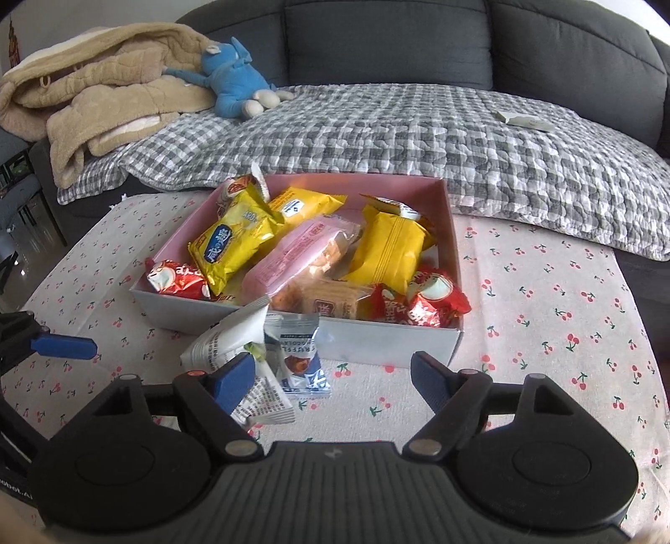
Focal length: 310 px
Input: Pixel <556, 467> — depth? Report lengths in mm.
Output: Looks like 41 mm.
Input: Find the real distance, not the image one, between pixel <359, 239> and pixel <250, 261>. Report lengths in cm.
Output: Roughly 9.6 cm.
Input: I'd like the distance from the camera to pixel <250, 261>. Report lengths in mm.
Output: About 266 mm from the camera.
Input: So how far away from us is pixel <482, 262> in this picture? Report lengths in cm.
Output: Looks like 26.9 cm.
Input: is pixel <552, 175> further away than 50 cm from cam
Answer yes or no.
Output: No.
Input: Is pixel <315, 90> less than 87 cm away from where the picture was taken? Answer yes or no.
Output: Yes.
